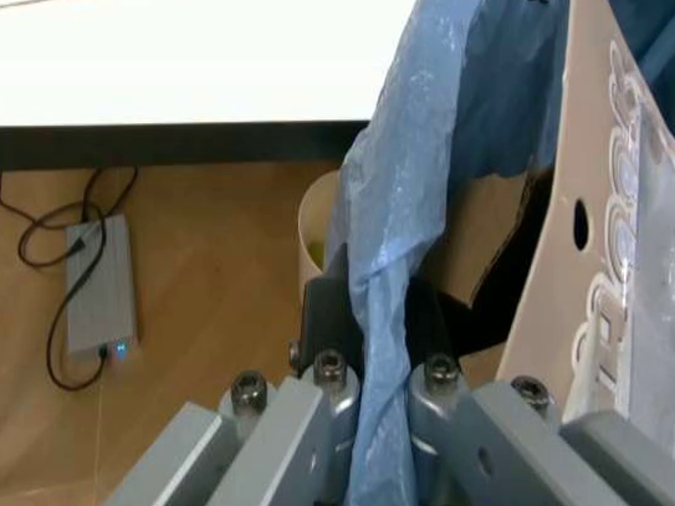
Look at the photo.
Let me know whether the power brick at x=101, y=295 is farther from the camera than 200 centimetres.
No.
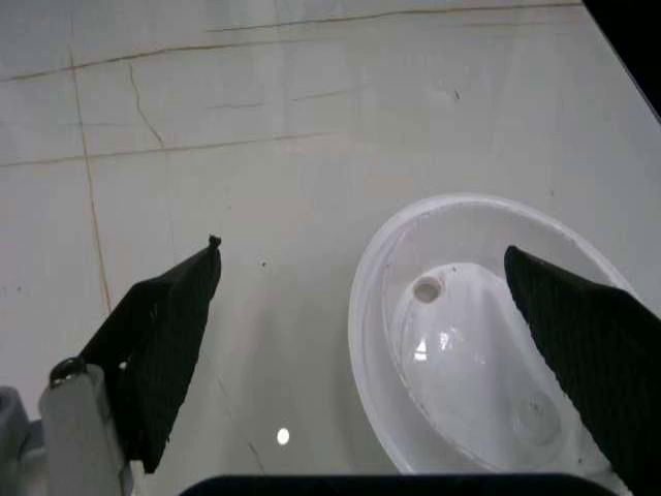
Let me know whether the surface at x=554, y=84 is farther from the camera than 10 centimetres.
Yes.
